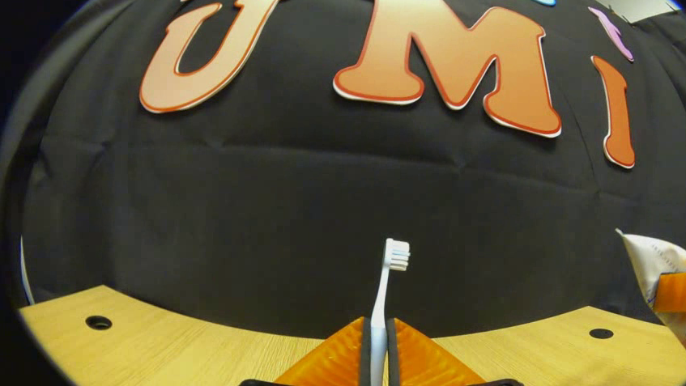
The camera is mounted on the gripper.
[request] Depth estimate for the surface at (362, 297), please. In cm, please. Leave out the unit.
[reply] 32.7
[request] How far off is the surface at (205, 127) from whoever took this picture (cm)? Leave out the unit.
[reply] 34.0
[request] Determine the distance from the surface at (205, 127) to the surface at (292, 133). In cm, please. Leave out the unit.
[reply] 14.3
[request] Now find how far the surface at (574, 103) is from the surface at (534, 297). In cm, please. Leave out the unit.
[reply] 41.7
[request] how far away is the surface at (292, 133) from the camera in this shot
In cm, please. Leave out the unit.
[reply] 33.5
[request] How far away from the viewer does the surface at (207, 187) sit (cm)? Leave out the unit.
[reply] 33.8
